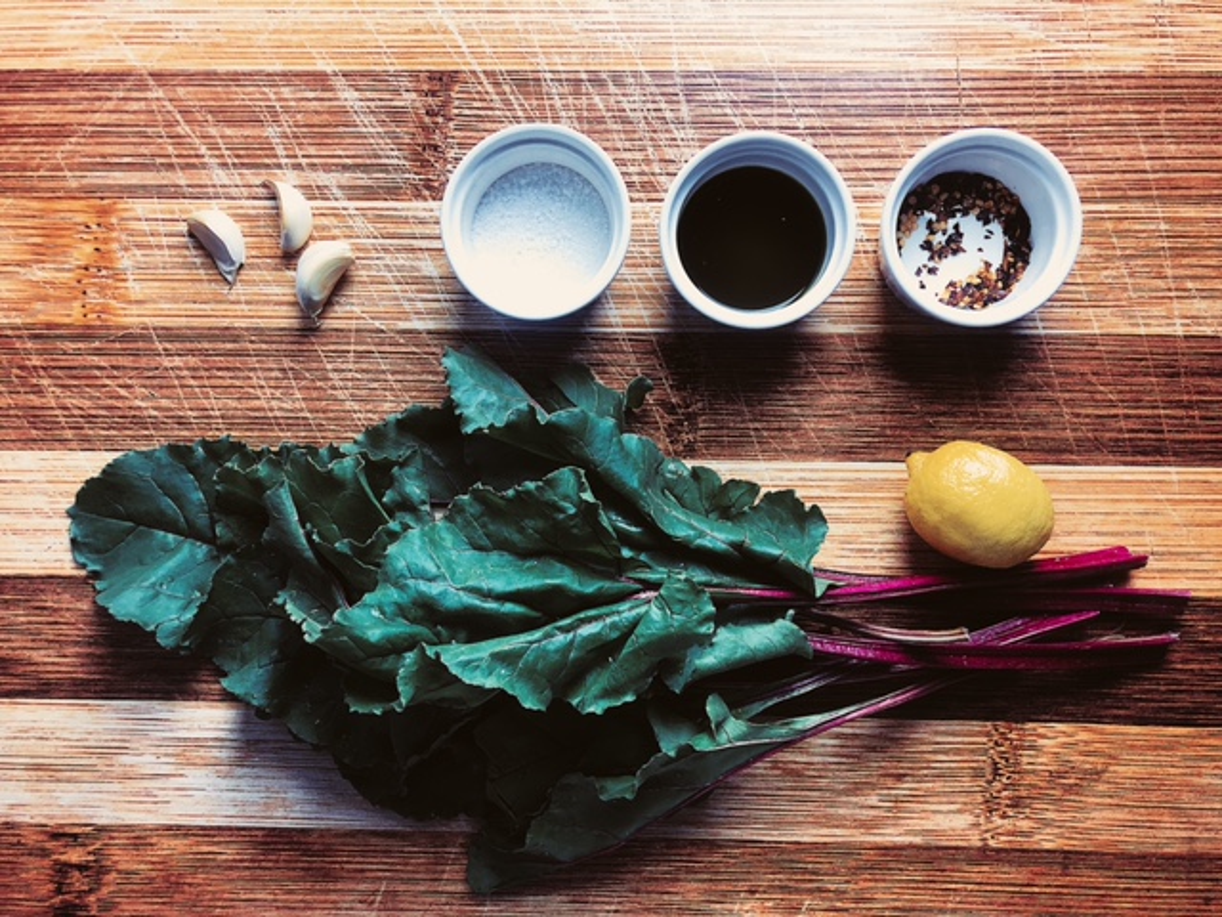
Input: What is the distance between the camera and the garlic clove @ column 321, row 274? Report lengths in mm. Roughly is fine. Tell me briefly.
Output: About 659 mm from the camera.
Input: how wide the bowl of dark liquid @ column 757, row 230 is? Report lengths in mm. Roughly is fine. Tell me briefly.
Output: Close to 75 mm.
Input: What is the longest dimension of the beet greens? Report lengths in mm. Roughly is fine. Tell me briefly.
Output: 408 mm end to end.
Input: What's the beet greens's width? Report lengths in mm. Roughly is fine. Tell me briefly.
Output: Maybe 194 mm.
Input: How wide is the lemon where the fingers would close on it? Report lengths in mm. Roughly is fine. Tell me briefly.
Output: 44 mm
